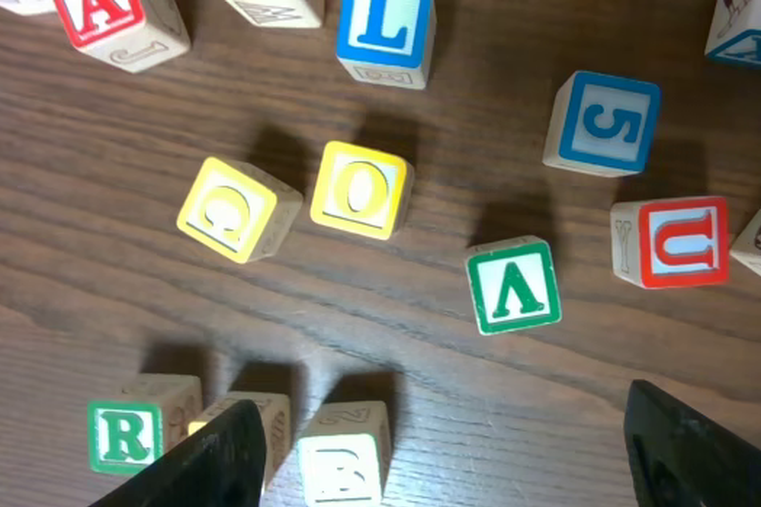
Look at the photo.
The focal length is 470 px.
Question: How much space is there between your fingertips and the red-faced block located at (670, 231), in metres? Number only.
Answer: 0.114

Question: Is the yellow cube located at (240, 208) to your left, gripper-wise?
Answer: yes

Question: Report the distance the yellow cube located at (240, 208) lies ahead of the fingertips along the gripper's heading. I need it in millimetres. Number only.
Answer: 88

